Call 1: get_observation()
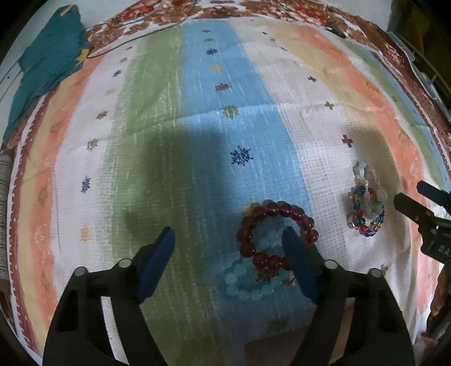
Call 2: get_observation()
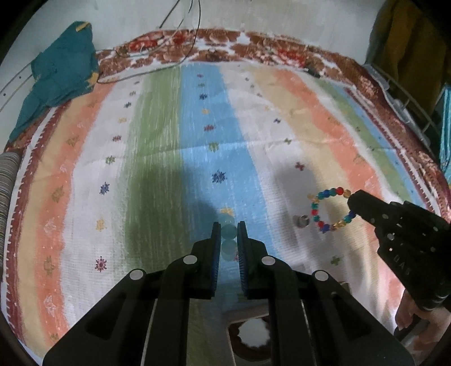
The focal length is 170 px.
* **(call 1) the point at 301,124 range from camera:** 19.0 cm
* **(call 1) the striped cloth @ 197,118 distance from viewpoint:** 19.3 cm
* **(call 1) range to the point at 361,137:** 18.6 cm
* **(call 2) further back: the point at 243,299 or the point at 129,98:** The point at 129,98
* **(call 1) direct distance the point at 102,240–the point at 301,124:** 26.3 cm
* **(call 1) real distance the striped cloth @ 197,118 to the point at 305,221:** 16.4 cm
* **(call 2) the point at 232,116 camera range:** 34.4 cm
